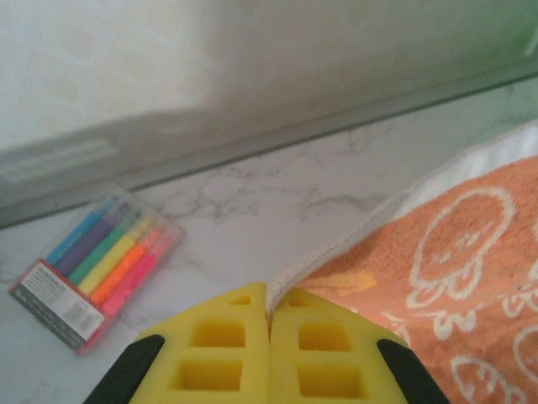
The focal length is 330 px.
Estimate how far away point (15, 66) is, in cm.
23.3
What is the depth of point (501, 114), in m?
0.369
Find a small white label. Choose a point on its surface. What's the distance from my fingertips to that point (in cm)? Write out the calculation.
Where the fingertips would meet: pixel (271, 303), depth ≈ 9.5 cm
Small white label: pixel (77, 313), depth ≈ 28.5 cm
Forward = object depth − fingertip depth = 28.5 − 9.5 = 19.0 cm
Right of the fingertips ≈ -16.7 cm
Down from the fingertips ≈ 6.9 cm
Total distance = √(forward² + right² + down²) = √(19.0² + (-16.7)² + 6.9²) = 26.2 cm
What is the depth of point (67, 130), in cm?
30.1
